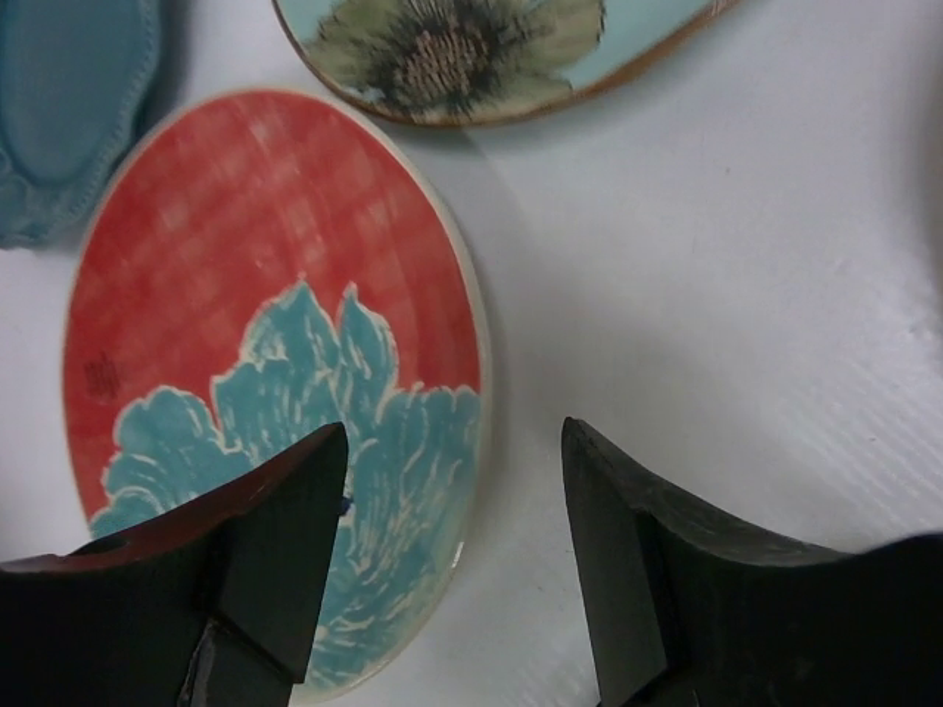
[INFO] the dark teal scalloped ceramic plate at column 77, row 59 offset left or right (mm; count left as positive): 192
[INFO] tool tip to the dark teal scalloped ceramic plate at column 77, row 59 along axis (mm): 219
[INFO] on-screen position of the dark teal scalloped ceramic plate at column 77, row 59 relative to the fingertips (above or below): above
